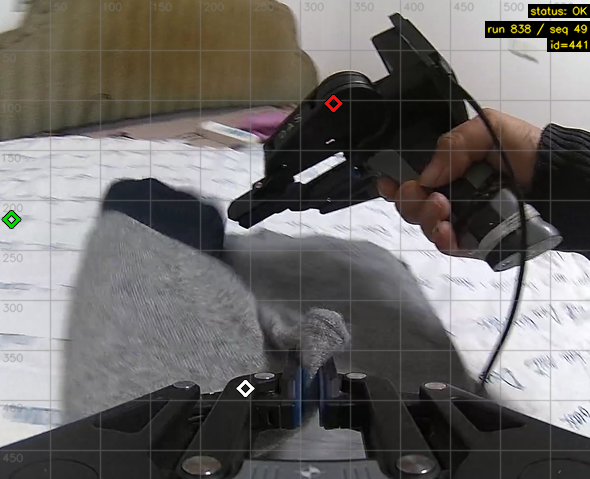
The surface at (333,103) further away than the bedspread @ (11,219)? No
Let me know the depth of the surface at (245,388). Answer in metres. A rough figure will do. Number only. 0.09
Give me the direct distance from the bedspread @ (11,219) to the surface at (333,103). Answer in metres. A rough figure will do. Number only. 0.39
